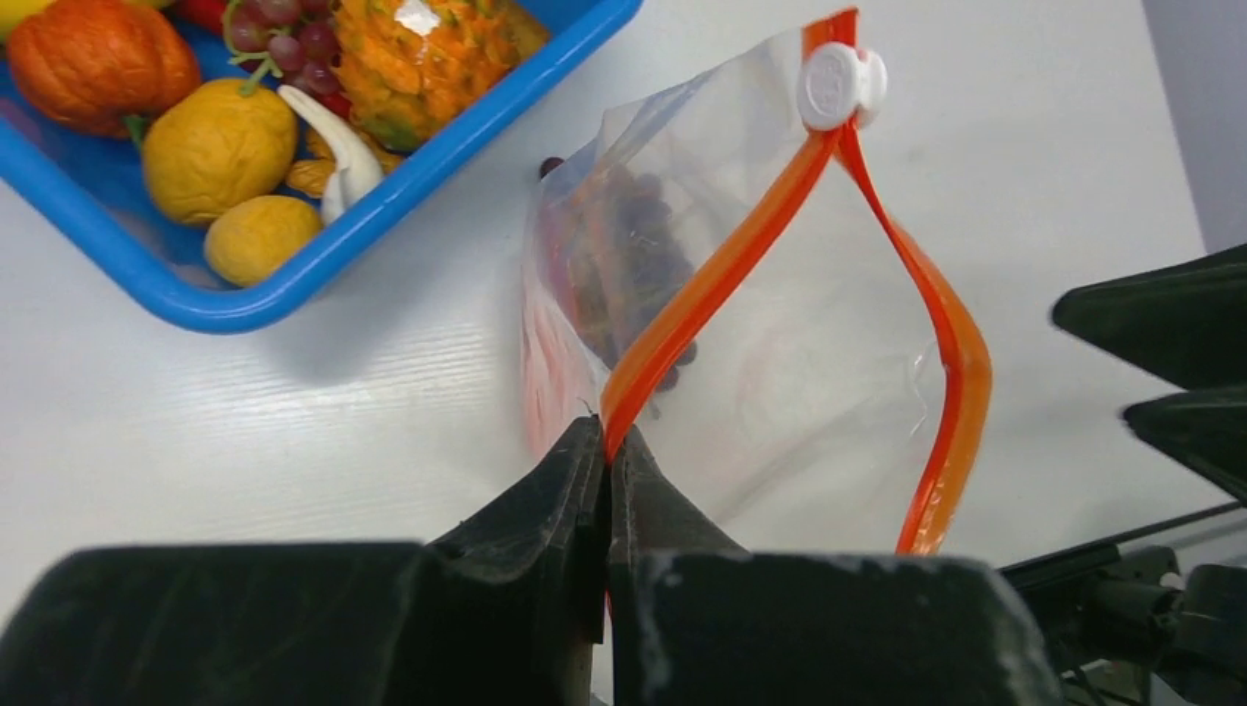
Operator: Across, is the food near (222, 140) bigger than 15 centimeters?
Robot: no
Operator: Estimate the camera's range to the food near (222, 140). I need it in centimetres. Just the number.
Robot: 33.6
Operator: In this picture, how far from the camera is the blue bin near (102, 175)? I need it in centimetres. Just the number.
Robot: 34.9
